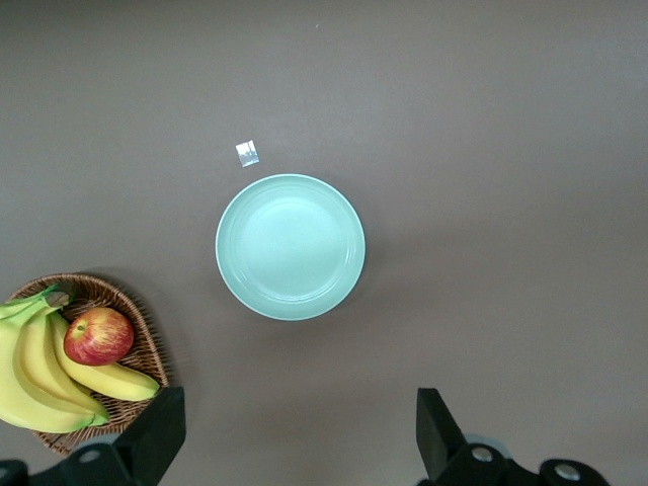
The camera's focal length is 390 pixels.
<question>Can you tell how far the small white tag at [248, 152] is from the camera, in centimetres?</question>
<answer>52.5</answer>
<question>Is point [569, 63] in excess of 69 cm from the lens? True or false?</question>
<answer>False</answer>
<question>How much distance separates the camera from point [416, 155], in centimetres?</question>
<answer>53.2</answer>
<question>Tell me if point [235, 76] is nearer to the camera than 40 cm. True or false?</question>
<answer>False</answer>
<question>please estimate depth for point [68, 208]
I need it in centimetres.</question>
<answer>52.8</answer>
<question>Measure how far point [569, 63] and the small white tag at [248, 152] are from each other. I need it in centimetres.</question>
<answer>44.4</answer>
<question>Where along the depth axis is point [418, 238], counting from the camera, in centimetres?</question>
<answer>55.0</answer>
